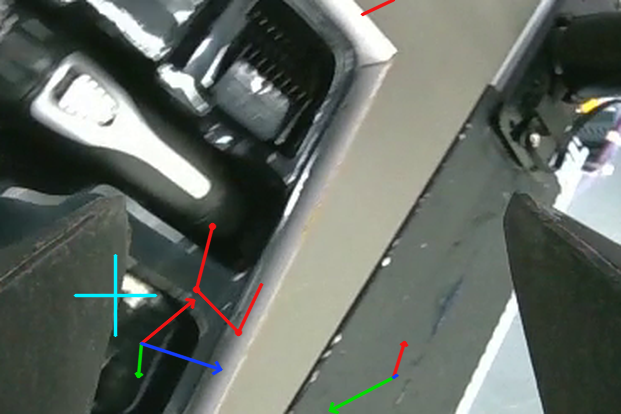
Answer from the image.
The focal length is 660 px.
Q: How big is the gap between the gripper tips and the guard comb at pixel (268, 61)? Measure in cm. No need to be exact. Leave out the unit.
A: 13
